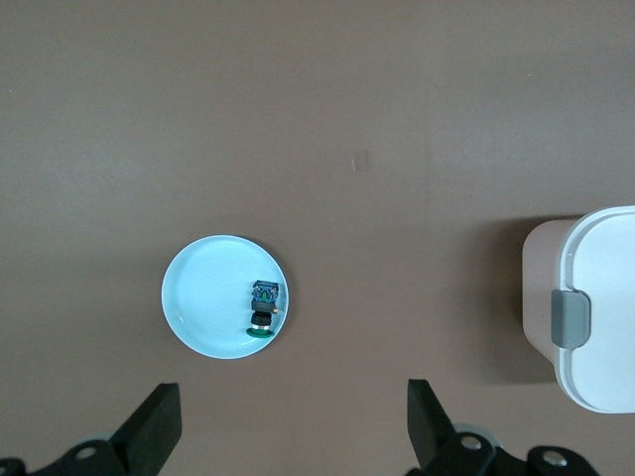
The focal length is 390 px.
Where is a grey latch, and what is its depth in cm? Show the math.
Location: (570, 304)
Edges: (571, 292), (571, 348)
Span in pixels = 348 - 292 = 56 px
True span ~ 6.3 cm
Distance from the camera = focal length * true span / span in pixels = 390 * 6.3 / 56 = 43.9 cm
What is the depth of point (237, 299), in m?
0.57
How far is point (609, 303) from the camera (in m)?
0.41
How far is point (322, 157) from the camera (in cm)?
55.0
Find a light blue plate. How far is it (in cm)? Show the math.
Location: (210, 278)
Edges: (180, 252), (269, 341)
Span in pixels = sqrt((269 - 180)**2 + (341 - 252)**2) = 126 px
True span ~ 18.3 cm
Distance from the camera = focal length * true span / span in pixels = 390 * 18.3 / 126 = 56.6 cm
